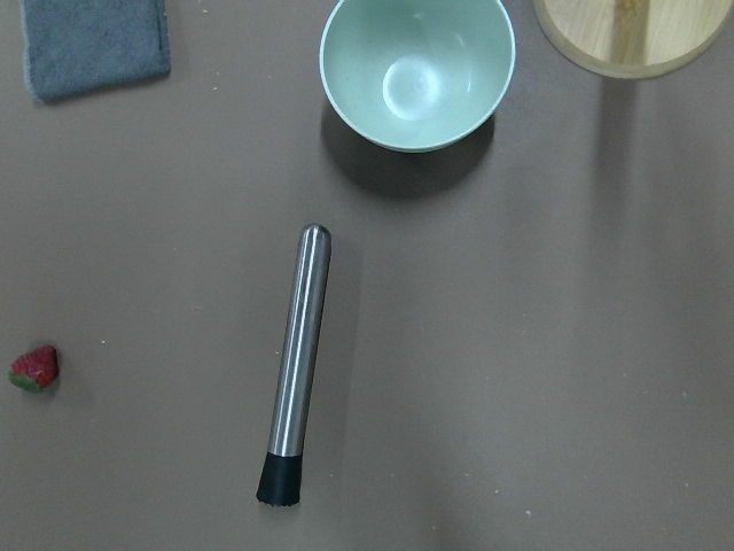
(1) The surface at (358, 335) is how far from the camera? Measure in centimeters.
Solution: 41 cm
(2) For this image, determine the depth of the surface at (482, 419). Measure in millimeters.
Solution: 395 mm
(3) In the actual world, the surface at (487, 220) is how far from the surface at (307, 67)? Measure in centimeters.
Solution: 19 cm
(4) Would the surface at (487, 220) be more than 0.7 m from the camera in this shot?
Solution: no
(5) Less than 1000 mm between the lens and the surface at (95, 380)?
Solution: yes
